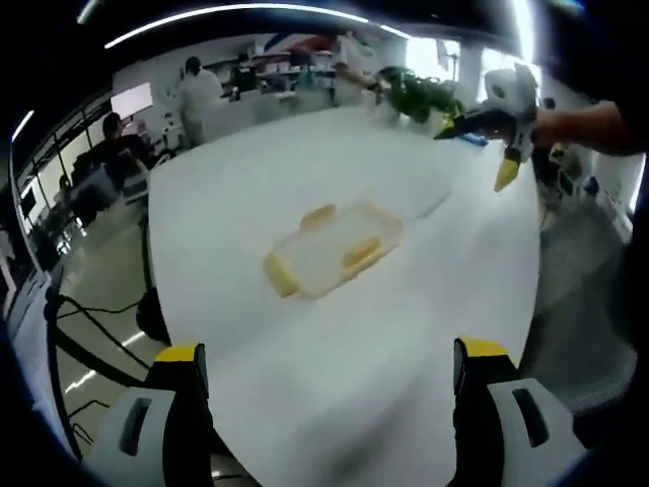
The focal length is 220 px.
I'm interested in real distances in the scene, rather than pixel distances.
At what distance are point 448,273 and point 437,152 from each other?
0.521 meters

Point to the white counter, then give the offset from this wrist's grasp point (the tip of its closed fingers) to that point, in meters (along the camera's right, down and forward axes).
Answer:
[406,335], offset (0.084, 0.049, 0.085)

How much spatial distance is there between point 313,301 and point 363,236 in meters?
0.127

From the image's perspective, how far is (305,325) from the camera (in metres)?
0.223

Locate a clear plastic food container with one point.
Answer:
[333, 249]

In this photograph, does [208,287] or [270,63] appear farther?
[270,63]

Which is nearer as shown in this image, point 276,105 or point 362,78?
point 276,105

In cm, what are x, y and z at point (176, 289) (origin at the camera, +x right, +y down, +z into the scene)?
(-22.6, 6.7, 25.2)

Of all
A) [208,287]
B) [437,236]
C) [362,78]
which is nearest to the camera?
[208,287]

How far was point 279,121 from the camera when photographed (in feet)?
3.160

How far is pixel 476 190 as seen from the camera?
0.435 metres

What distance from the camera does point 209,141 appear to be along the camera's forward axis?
805mm

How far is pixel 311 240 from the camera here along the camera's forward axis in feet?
1.034

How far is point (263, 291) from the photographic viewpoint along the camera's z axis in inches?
10.05

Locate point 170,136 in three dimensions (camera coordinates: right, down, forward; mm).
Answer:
(-2018, -1355, 1899)

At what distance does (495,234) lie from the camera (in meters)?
0.318

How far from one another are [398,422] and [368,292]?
0.510 feet

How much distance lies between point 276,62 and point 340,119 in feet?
12.717

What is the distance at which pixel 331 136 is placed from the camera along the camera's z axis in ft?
2.286
